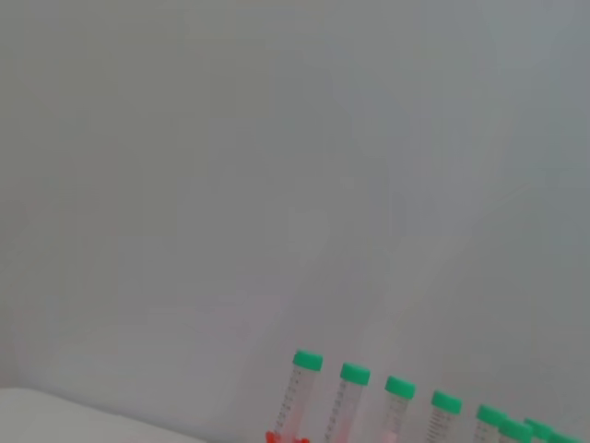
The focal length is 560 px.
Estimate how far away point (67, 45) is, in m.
0.473
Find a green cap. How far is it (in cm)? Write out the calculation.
Location: (355, 374)
Edge pixels: (341, 369), (369, 378)
Apparent size = √((369 - 341)² + (378 - 369)²) = 29 px
True size ≈ 1.9 cm
Distance = focal length × true size / apparent size = 560 × 1.9 / 29 = 36.7 cm
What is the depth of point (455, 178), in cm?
49.4
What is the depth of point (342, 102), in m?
0.485
